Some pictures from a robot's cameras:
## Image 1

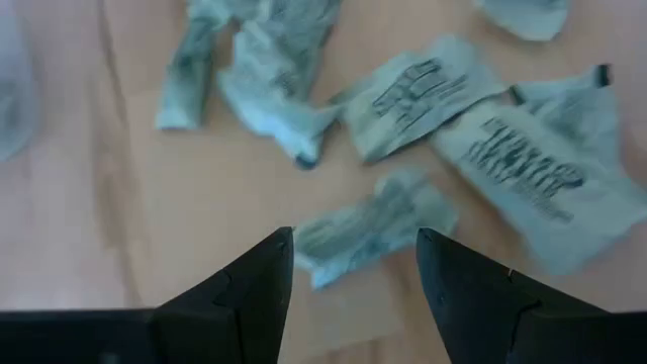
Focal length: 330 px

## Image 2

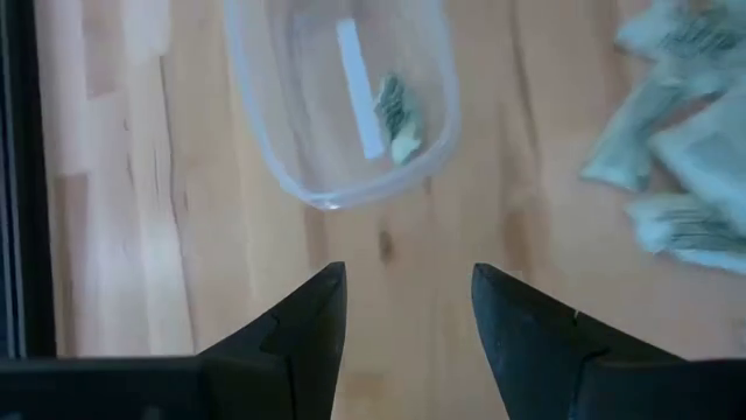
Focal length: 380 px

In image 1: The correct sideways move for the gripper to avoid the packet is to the left.
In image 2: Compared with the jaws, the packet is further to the right in the image.
